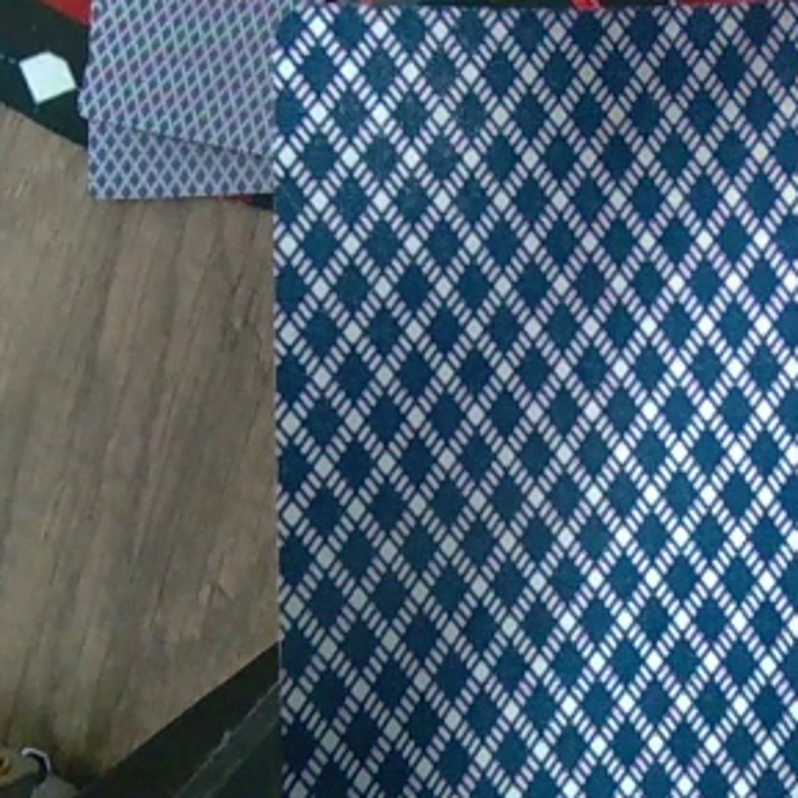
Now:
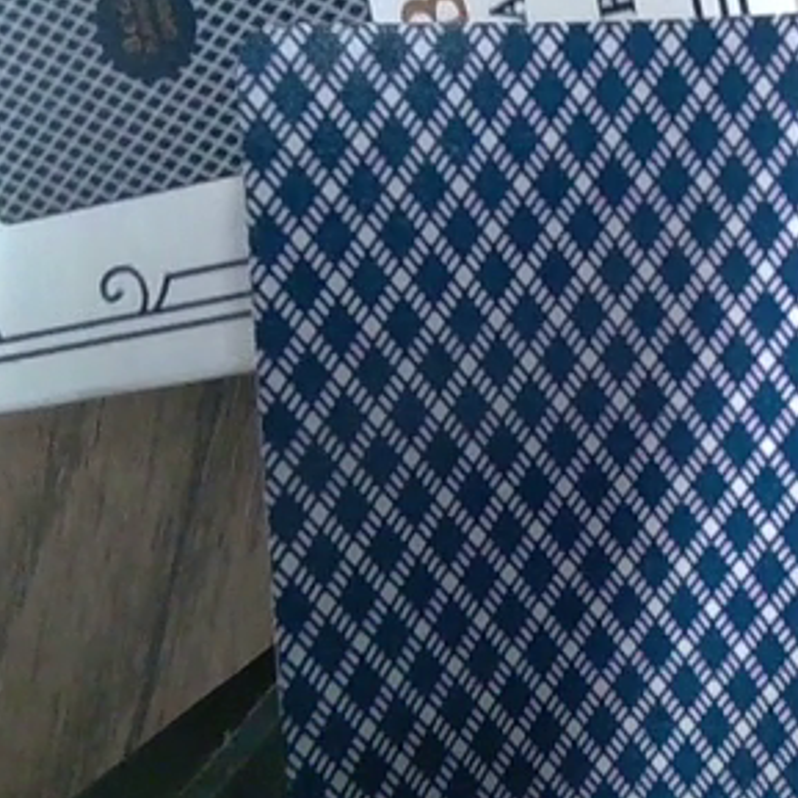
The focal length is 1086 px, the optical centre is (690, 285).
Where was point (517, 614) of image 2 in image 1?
moved
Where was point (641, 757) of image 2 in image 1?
moved
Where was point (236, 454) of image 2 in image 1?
hidden
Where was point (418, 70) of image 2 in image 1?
moved
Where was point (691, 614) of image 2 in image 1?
moved
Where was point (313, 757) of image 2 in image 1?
moved
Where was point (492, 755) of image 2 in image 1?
on the gripper
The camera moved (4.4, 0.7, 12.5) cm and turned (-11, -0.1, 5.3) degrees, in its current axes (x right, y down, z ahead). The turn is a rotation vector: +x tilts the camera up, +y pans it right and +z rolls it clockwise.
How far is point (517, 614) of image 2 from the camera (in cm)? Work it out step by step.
In image 1: it moved, so can't triangulate
Estimated depth ≈ 6.8 cm
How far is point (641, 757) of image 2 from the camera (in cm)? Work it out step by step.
In image 1: it moved, so can't triangulate
Estimated depth ≈ 6.9 cm
